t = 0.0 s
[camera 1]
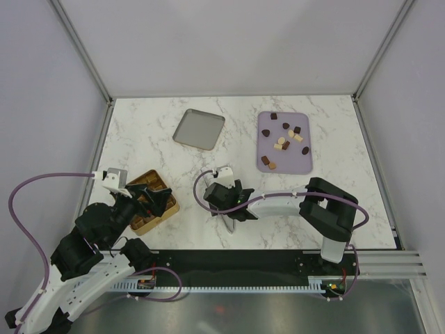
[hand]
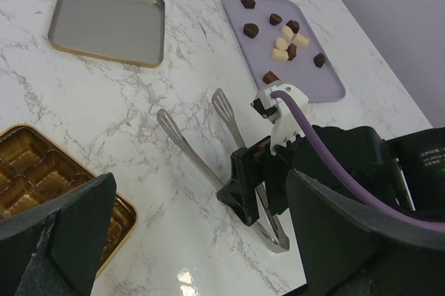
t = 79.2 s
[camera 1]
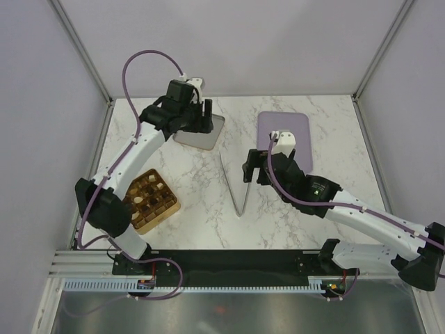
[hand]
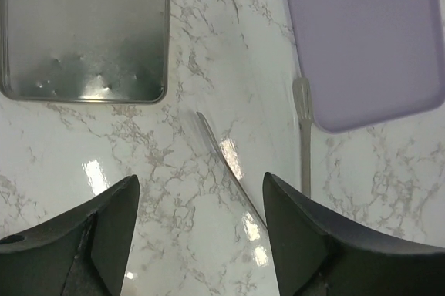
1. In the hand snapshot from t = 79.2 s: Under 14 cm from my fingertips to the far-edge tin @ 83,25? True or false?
False.
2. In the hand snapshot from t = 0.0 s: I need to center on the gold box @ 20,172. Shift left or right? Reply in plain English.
It's left for the gold box @ 20,172.
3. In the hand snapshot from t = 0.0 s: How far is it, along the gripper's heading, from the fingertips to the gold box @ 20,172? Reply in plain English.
Around 10.2 cm to go.
